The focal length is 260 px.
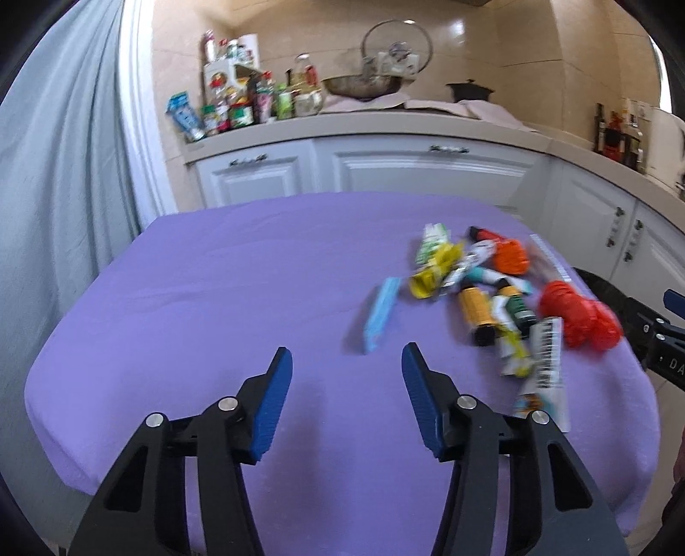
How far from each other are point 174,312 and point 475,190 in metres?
0.85

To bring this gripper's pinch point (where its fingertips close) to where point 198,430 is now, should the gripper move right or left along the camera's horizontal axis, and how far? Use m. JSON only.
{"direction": "left", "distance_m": 0.044}

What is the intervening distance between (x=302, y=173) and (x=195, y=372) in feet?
2.17

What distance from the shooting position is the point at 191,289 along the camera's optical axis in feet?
0.92

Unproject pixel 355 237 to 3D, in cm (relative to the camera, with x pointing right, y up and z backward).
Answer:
(1.3, 6.8, -35.2)

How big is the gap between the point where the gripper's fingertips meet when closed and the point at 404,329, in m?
0.10

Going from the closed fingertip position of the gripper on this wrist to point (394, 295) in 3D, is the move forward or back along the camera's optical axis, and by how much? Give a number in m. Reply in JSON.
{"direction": "forward", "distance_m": 0.106}

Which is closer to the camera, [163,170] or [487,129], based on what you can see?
[163,170]

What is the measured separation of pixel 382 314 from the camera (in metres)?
0.21

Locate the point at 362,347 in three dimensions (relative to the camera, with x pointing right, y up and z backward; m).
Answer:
(0.013, -0.047, -0.202)

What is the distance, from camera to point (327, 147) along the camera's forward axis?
0.67 metres

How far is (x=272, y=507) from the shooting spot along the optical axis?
0.346ft

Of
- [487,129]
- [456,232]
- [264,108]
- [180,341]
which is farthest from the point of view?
[264,108]

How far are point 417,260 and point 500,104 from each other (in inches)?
52.78

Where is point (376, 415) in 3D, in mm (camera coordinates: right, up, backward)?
(20, -83, -154)

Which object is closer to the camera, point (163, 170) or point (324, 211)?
point (324, 211)

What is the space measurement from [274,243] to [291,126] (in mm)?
470

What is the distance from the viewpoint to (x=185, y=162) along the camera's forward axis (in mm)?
652

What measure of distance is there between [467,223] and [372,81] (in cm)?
66.8

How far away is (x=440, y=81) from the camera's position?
0.91 metres

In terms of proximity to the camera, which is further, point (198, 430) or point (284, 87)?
point (284, 87)

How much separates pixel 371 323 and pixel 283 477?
0.12 m

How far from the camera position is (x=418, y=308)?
0.23m

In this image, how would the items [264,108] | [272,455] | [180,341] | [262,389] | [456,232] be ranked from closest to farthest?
[262,389] < [272,455] < [180,341] < [456,232] < [264,108]

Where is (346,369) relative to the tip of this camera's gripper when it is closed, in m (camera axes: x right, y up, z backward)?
(0.000, -0.025, -0.056)

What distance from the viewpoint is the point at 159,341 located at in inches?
8.32

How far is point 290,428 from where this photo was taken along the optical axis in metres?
0.15
